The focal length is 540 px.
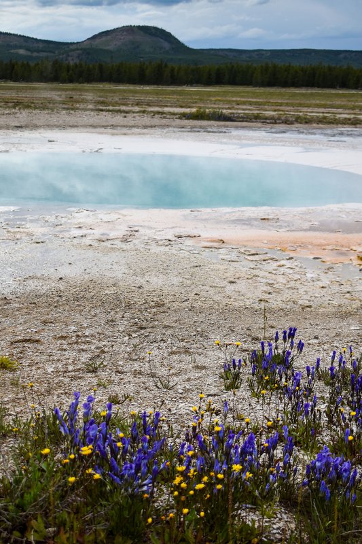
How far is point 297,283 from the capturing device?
808 centimetres

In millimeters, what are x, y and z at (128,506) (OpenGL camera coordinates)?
(-285, -1273, -2943)

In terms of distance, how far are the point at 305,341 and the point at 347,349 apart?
46cm

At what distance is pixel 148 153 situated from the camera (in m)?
22.1

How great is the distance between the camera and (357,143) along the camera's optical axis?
25.6 meters

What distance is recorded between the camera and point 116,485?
3043 millimetres

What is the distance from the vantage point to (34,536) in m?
2.88

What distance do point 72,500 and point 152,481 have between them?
1.61ft

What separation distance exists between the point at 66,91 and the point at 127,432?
71749mm

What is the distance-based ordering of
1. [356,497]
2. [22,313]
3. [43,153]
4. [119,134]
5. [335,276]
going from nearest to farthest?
[356,497] → [22,313] → [335,276] → [43,153] → [119,134]

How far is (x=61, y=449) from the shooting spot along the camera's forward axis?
11.3 feet

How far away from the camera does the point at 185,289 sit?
7.73 m

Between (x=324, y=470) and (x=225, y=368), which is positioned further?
(x=225, y=368)

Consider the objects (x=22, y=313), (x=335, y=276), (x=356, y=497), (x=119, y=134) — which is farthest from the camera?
(x=119, y=134)

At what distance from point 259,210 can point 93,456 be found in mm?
10401

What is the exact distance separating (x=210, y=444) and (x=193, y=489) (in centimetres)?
45

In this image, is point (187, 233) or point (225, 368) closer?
point (225, 368)

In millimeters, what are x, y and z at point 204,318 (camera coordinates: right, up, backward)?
(289, -583, -6777)

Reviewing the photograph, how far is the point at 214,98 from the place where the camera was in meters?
61.2

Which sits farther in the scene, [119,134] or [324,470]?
[119,134]

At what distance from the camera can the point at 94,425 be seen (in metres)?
3.28

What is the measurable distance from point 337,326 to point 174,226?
543cm

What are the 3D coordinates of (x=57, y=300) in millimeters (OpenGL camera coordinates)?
(-1642, -383, -7188)
